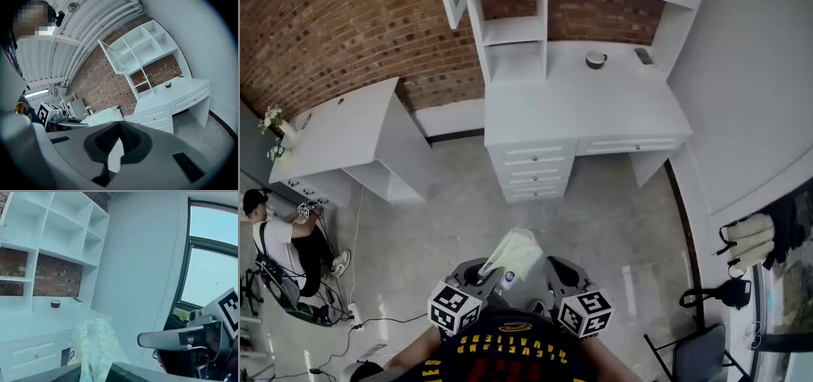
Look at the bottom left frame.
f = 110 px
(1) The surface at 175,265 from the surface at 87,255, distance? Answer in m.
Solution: 1.04
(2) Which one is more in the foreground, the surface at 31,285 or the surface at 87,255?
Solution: surface at 31,285
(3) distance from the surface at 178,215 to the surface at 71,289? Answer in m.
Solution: 1.67
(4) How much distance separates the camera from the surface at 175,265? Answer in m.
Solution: 1.28
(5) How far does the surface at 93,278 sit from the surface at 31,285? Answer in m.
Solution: 0.74
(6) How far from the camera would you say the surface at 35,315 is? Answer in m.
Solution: 0.69
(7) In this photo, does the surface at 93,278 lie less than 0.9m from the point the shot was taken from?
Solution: No.
